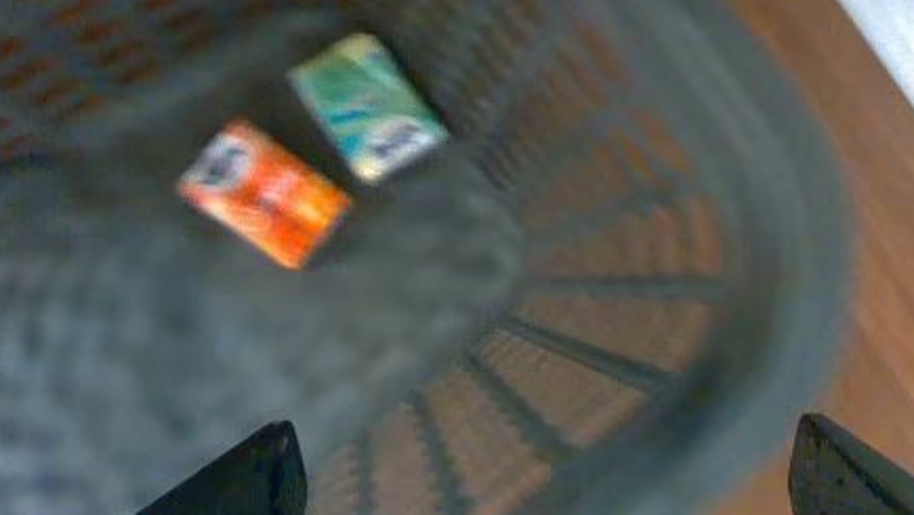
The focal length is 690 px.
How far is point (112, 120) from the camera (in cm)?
37.8
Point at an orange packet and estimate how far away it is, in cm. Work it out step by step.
Position in the image: (253, 188)
Edges: (204, 150), (322, 237)
Apparent size = √((322 - 204)² + (237 - 150)²) = 147 px
Physical size ≈ 8.0 cm
Distance = focal length × physical size / apparent size = 690 × 8.0 / 147 = 37.6 cm
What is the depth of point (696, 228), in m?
0.23
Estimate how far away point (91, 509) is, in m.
0.36
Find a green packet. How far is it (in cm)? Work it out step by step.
Position in the image: (375, 118)
Edges: (327, 51), (409, 163)
Apparent size = √((409 - 327)² + (163 - 51)²) = 139 px
Physical size ≈ 7.9 cm
Distance = focal length × physical size / apparent size = 690 × 7.9 / 139 = 39.2 cm
